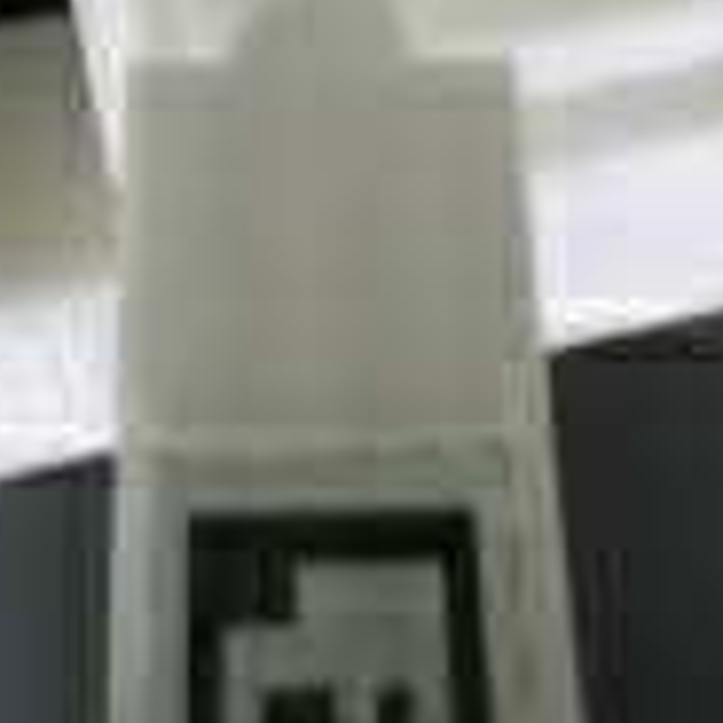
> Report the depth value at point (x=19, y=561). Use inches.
about 9.5 in
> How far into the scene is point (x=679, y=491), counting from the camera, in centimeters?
about 24.2 cm
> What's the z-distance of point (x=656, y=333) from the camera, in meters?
about 0.220 m
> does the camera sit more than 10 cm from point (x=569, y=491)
yes
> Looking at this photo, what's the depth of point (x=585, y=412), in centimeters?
about 22.9 cm
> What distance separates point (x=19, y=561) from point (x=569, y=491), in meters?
about 0.108 m
